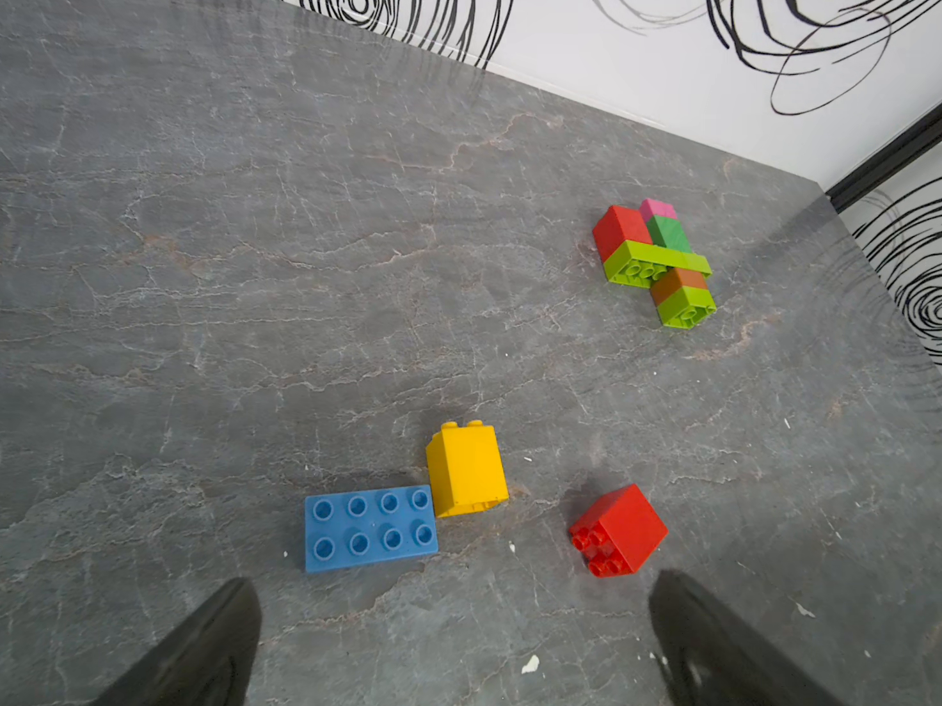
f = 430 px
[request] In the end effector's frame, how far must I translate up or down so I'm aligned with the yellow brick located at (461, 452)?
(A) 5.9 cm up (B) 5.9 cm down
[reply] B
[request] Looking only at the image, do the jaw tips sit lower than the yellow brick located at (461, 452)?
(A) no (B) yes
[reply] B
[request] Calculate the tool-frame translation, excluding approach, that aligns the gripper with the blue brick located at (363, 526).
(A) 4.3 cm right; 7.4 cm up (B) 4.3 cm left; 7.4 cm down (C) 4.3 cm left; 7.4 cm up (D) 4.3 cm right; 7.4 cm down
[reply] B
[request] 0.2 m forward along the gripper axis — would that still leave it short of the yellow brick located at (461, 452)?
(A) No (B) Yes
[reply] A
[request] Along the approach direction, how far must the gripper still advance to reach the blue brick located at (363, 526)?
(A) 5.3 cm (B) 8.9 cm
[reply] B
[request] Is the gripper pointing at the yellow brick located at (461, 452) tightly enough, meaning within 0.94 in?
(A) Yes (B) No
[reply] B
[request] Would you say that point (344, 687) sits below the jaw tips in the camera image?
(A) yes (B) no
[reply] A
